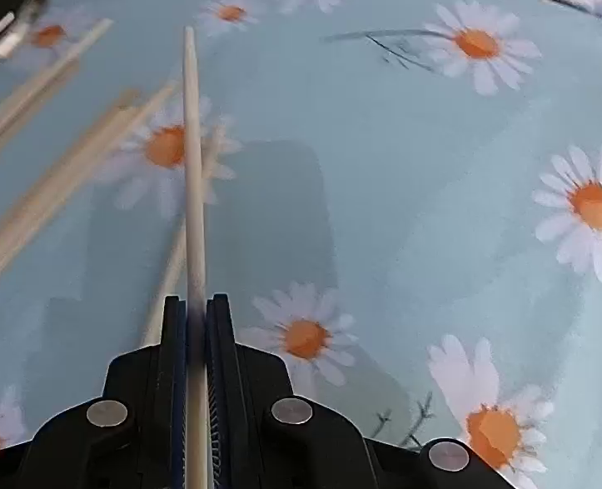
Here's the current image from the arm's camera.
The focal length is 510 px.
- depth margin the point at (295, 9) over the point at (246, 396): 161 mm
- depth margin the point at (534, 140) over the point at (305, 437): 127 mm
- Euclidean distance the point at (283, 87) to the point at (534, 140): 117 mm
